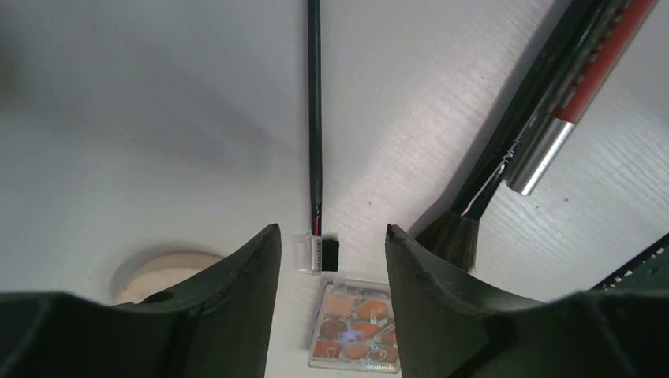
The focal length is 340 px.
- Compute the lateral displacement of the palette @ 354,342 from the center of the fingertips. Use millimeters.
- 14 mm to the right
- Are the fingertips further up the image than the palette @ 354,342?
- yes
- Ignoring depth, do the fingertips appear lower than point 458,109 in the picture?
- yes
